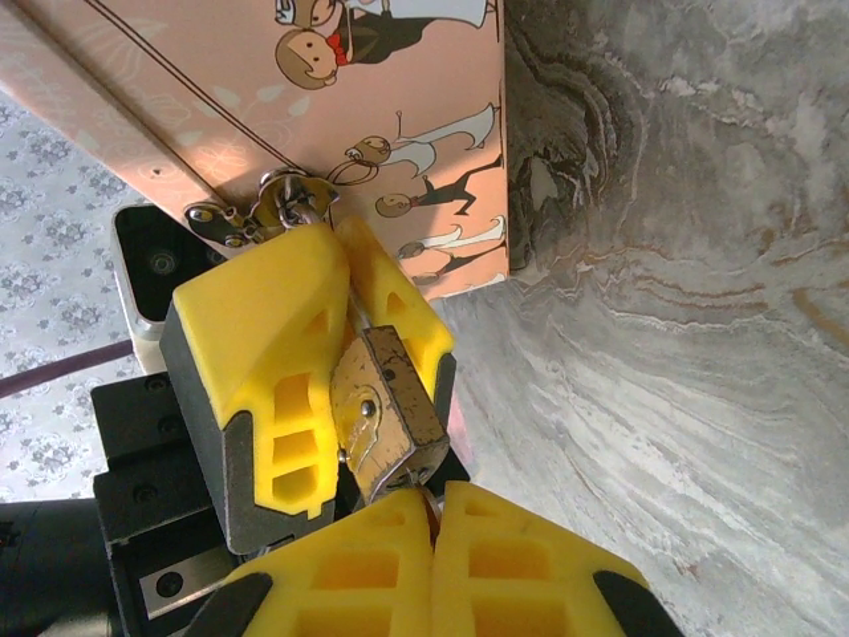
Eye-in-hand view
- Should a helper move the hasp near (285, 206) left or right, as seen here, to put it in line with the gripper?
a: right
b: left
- a
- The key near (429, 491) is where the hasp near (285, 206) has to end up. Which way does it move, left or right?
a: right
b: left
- a
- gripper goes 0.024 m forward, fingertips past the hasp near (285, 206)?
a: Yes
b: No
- b
